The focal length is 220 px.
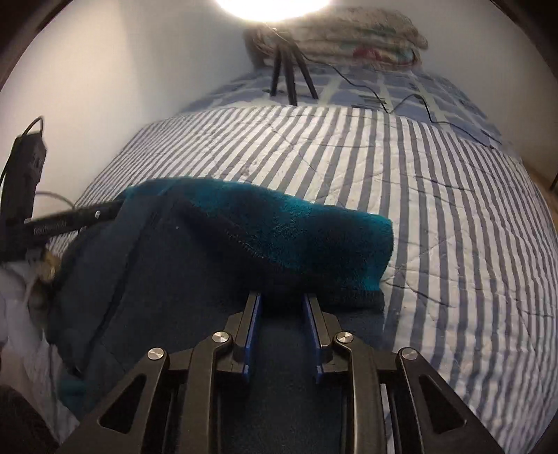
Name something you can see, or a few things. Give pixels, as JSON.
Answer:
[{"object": "wall", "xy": [87, 87]}]

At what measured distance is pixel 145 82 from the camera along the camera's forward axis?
1.363 ft

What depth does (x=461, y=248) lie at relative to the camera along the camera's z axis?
16.0 cm

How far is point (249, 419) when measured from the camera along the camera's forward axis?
0.238ft

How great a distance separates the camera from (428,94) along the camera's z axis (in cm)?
46.1

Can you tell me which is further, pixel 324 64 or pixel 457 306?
pixel 324 64

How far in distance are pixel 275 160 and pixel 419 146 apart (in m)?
0.228

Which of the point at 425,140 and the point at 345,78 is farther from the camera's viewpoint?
the point at 345,78

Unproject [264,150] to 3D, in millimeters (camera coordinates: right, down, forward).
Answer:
(-19, -127, 287)

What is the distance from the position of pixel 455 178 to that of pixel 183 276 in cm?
34.2

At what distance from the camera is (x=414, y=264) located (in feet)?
0.521

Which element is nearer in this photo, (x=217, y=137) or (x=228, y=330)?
(x=228, y=330)

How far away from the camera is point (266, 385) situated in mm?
87

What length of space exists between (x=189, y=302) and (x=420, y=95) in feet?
2.497

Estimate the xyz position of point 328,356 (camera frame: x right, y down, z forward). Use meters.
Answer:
(0.019, 0.044, 0.072)

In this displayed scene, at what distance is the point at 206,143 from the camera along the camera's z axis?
34.5 centimetres

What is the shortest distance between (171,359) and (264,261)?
2.77 inches

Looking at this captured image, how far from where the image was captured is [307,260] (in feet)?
0.386
